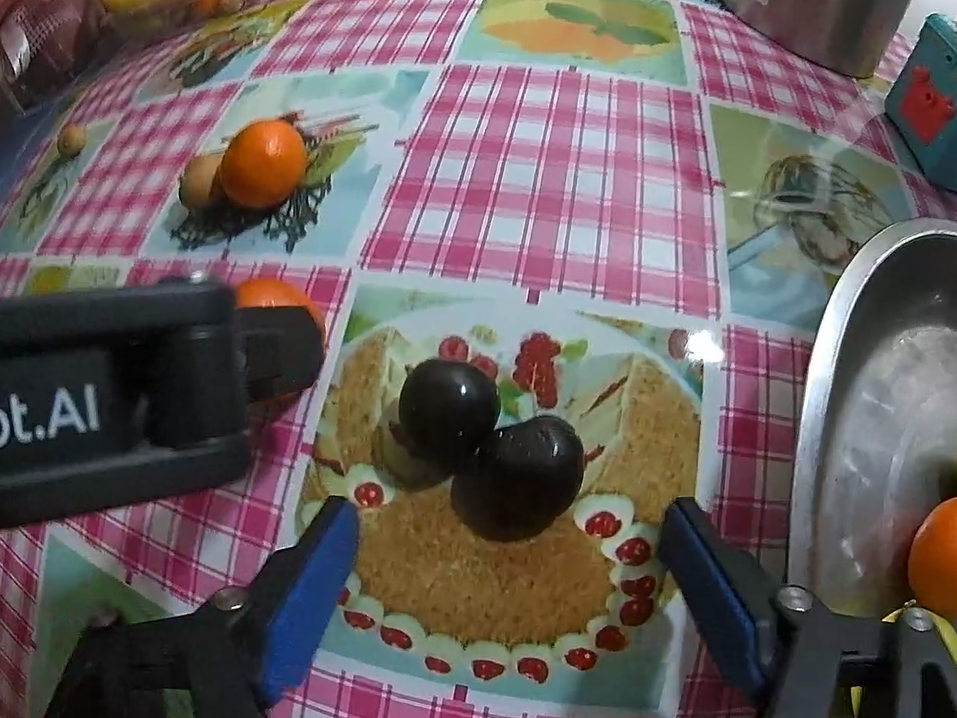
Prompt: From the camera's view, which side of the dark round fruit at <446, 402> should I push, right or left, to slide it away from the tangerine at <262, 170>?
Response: left

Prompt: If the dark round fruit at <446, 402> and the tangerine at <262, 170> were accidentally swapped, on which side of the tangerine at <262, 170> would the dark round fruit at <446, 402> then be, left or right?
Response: left

